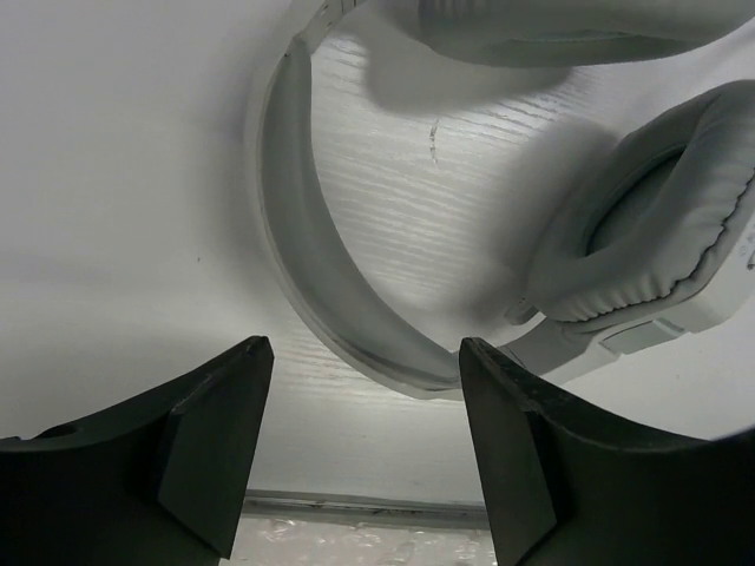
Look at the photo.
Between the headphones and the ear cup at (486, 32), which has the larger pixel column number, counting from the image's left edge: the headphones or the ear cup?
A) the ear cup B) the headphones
B

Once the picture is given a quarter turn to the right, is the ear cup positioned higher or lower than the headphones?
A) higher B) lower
A

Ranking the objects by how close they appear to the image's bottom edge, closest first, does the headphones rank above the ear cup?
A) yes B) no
A

